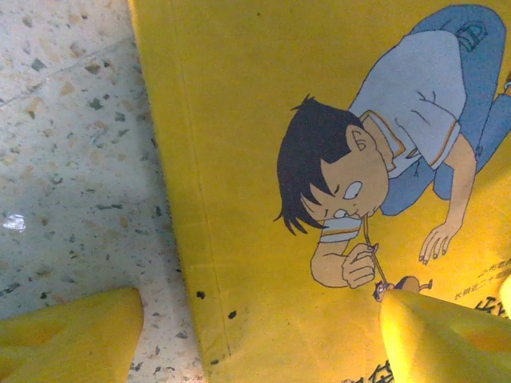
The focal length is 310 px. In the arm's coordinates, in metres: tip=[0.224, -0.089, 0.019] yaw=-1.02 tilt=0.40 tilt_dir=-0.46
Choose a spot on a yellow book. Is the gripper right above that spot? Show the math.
Yellow book: pixel (232, 119)
Spot straight below the gripper: (259, 305)
Offset right in the image: about -0.007 m
Offset up in the image: about 0.055 m
Image right, in the arm's axes = (cos(yaw), sin(yaw)) = (cos(-1.02), sin(-1.02)) = (0.523, -0.852)
Image up, in the arm's axes = (-sin(yaw), cos(yaw)) = (0.852, 0.523)
Move = offset right * image right + offset up * image up = -0.007 * (0.523, -0.852) + 0.055 * (0.852, 0.523) = (0.043, 0.035) m
New position = tip + move = (0.224, -0.089) + (0.043, 0.035) = (0.267, -0.054) m
Length of the move = sqrt(0.043^2 + 0.035^2) = 0.055 m
Lined up (within 0.02 m)? 0.055 >= 0.02, so no
